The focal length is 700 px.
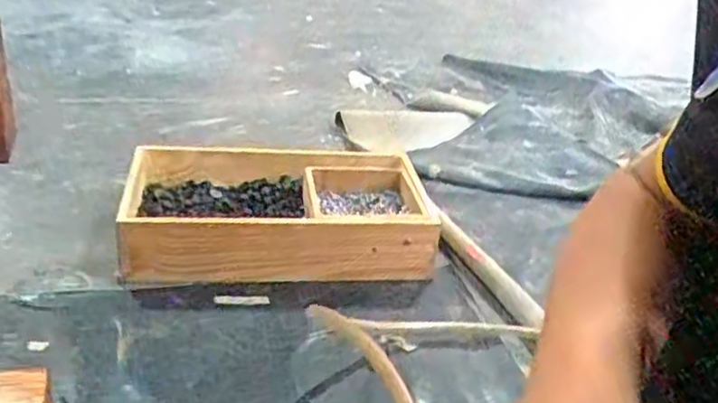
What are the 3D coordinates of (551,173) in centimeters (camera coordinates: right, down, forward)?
(33.4, -5.0, 122.2)

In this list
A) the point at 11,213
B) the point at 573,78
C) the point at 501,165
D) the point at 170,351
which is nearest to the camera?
the point at 170,351

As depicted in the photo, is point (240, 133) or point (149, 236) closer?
point (149, 236)

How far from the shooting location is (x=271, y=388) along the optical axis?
66.0 cm

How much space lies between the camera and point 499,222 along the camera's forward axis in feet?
3.37

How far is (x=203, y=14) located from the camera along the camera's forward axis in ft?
6.01

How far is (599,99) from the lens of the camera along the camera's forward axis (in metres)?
1.43

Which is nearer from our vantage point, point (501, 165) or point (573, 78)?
point (501, 165)

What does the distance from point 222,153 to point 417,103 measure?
0.57 metres

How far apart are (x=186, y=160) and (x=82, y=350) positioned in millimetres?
290

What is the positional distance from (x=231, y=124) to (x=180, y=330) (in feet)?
1.91

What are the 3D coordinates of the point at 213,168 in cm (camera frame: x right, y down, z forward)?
(-18.9, -4.3, 91.6)

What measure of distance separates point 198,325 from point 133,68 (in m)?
0.71

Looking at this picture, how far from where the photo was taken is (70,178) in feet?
3.11

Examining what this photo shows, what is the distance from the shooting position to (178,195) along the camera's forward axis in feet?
2.96

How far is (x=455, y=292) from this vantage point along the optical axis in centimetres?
83.5

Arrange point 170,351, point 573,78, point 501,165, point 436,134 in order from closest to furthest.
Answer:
point 170,351 → point 501,165 → point 436,134 → point 573,78

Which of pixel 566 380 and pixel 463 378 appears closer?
pixel 566 380

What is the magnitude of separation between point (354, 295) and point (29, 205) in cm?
43.0

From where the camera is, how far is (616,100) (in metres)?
1.43

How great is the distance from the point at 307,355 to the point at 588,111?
0.93 metres

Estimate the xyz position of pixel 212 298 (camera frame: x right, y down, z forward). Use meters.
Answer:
(-0.162, 0.108, 0.779)

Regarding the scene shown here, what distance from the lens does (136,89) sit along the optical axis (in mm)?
1312
